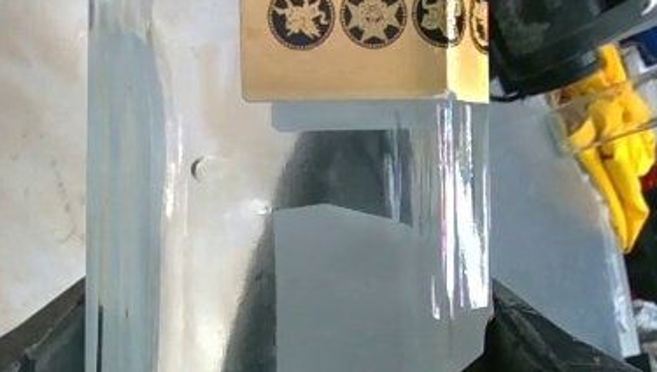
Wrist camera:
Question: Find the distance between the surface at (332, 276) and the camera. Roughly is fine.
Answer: approximately 11 centimeters

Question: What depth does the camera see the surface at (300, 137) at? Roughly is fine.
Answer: approximately 11 centimeters

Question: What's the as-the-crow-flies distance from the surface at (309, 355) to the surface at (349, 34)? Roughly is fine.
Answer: approximately 5 centimeters

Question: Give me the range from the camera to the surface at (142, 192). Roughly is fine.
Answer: approximately 11 centimeters

